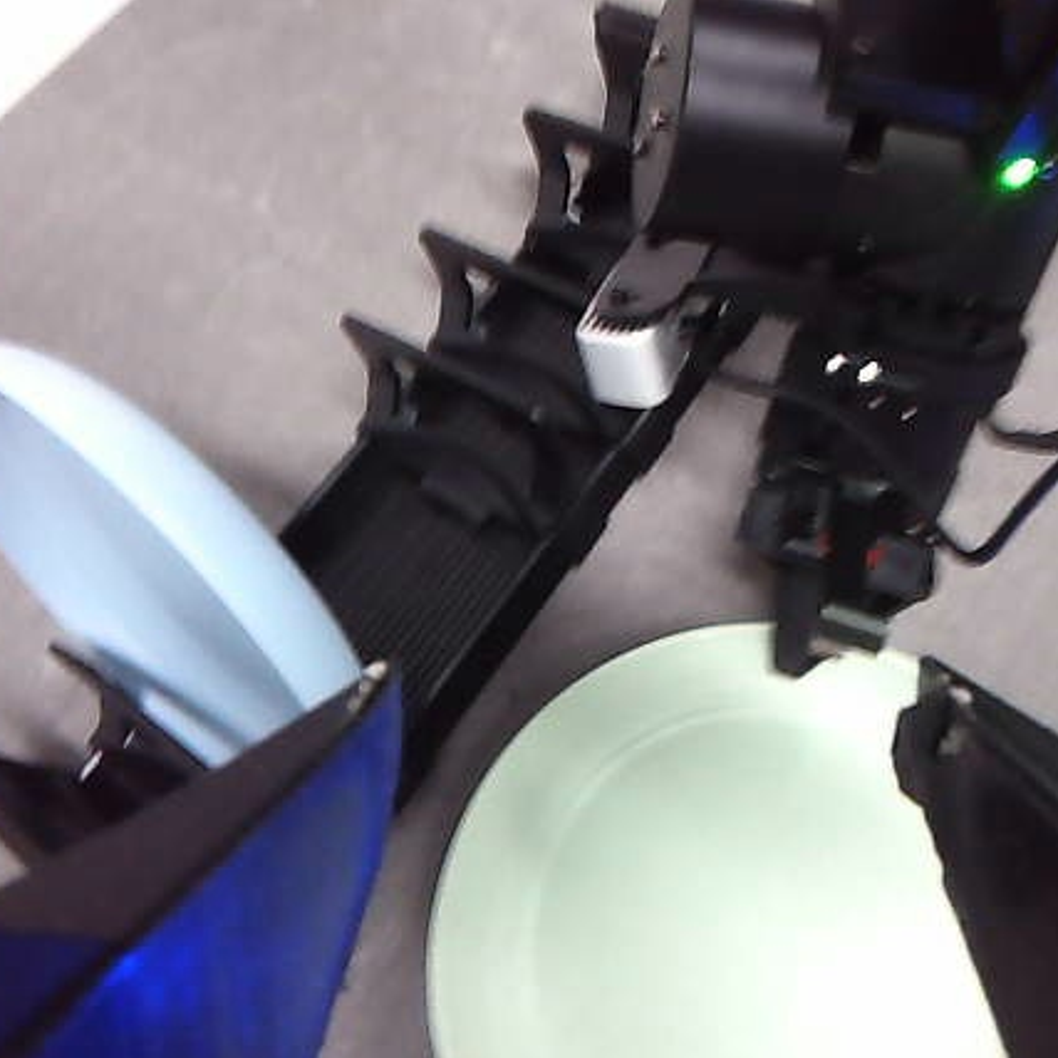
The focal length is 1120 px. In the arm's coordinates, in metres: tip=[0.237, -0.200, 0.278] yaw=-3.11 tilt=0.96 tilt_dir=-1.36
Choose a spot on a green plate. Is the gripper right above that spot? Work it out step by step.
Green plate: at (692, 893)
Going straight down, the gripper lands at: (879, 1022)
Error right in the image ≈ -0.059 m
Error up in the image ≈ 0.042 m
Image right, in the arm's axes = (cos(yaw), sin(yaw)) = (cos(-3.11), sin(-3.11)) = (-1.000, -0.032)
Image up, in the arm's axes = (-sin(yaw), cos(yaw)) = (0.032, -1.000)
Move = error right × image right + error up × image up = -0.059 × (-1.000, -0.032) + 0.042 × (0.032, -1.000) = (0.060, -0.040) m
New position = tip + move = (0.237, -0.200) + (0.060, -0.040) = (0.297, -0.240) m
Length of the move = √(0.060² + (-0.040)²) = 0.072 m
Lined up (within 0.02 m)? 0.072 ≥ 0.02, so no
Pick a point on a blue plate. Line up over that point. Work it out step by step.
Blue plate: at (120, 548)
Going straight down, the gripper lands at: (879, 1022)
Error right in the image ≈ -0.250 m
Error up in the image ≈ 0.155 m
Image right, in the arm's axes = (cos(yaw), sin(yaw)) = (cos(-3.11), sin(-3.11)) = (-1.000, -0.032)
Image up, in the arm's axes = (-sin(yaw), cos(yaw)) = (0.032, -1.000)
Move = error right × image right + error up × image up = -0.250 × (-1.000, -0.032) + 0.155 × (0.032, -1.000) = (0.255, -0.147) m
New position = tip + move = (0.237, -0.200) + (0.255, -0.147) = (0.492, -0.347) m
Length of the move = √(0.255² + (-0.147)²) = 0.294 m
Lined up before the move (within 0.02 m)? 0.294 ≥ 0.02, so no
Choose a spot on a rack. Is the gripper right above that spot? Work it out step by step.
Rack: at (467, 499)
Going straight down, the gripper lands at: (879, 1022)
Error right in the image ≈ -0.146 m
Error up in the image ≈ 0.199 m
Image right, in the arm's axes = (cos(yaw), sin(yaw)) = (cos(-3.11), sin(-3.11)) = (-1.000, -0.032)
Image up, in the arm's axes = (-sin(yaw), cos(yaw)) = (0.032, -1.000)
Move = error right × image right + error up × image up = -0.146 × (-1.000, -0.032) + 0.199 × (0.032, -1.000) = (0.152, -0.194) m
New position = tip + move = (0.237, -0.200) + (0.152, -0.194) = (0.389, -0.394) m
Length of the move = √(0.152² + (-0.194)²) = 0.246 m
Lined up (within 0.02 m)? 0.246 ≥ 0.02, so no
